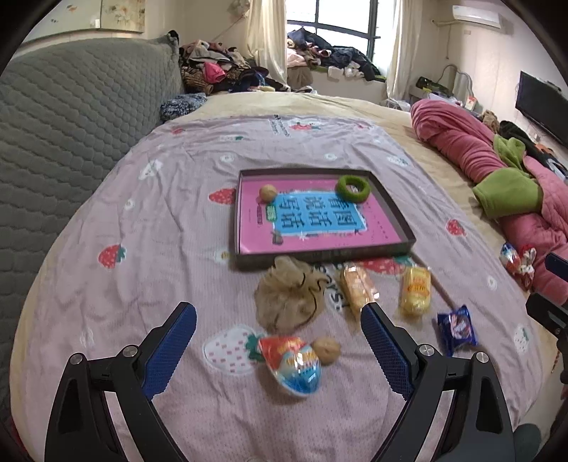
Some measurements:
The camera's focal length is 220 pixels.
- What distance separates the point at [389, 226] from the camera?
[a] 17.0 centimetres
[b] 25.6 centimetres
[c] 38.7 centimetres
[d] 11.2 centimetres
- [c] 38.7 centimetres
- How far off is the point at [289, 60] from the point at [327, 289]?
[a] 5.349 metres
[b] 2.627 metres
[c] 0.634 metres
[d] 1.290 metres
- [b] 2.627 metres
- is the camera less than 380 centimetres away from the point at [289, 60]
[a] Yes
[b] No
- [a] Yes
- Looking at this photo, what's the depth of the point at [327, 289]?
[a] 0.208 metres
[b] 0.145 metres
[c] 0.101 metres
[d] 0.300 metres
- [d] 0.300 metres
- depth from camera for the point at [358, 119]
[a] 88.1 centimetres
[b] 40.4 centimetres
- [a] 88.1 centimetres
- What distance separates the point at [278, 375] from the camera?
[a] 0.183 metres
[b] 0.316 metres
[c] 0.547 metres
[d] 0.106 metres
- [a] 0.183 metres
